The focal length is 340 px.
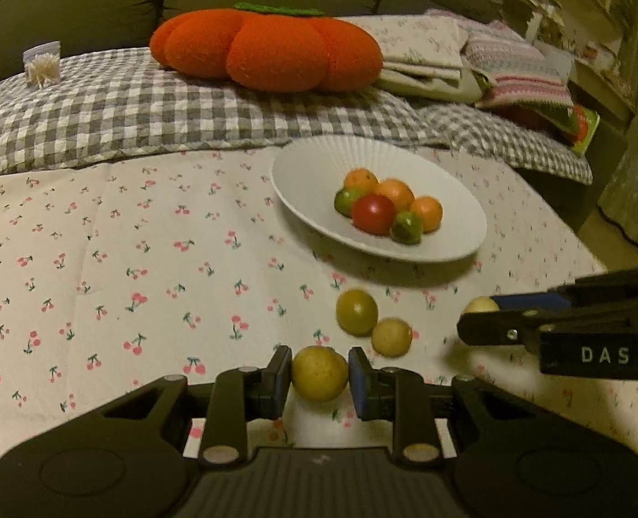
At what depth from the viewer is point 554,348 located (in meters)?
0.106

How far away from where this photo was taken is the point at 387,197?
30.8 cm

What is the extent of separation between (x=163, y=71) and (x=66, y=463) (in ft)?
1.761

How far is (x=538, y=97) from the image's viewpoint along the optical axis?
583mm

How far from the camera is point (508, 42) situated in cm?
62.7

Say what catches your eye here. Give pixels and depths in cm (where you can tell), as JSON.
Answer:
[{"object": "cherry-print cloth", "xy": [142, 263], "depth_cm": 24.0}, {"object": "yellow fruit", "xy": [320, 374], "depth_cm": 13.9}, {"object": "pale fruit", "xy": [482, 305]}]

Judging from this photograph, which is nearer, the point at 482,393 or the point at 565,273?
the point at 482,393

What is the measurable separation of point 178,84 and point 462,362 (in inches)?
17.58

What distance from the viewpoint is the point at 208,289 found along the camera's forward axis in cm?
23.5

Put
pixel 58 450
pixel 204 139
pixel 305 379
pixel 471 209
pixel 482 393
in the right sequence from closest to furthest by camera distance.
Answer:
pixel 58 450
pixel 482 393
pixel 305 379
pixel 471 209
pixel 204 139

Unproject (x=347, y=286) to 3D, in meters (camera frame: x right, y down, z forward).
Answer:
(0.022, 0.021, 0.260)

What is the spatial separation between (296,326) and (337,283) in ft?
0.172

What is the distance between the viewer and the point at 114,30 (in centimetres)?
57.9

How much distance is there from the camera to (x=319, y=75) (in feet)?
1.289

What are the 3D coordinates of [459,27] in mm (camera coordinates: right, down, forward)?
(328, -549, 614)

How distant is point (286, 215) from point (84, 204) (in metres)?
0.206

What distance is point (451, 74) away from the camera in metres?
0.574

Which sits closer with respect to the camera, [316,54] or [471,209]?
[471,209]
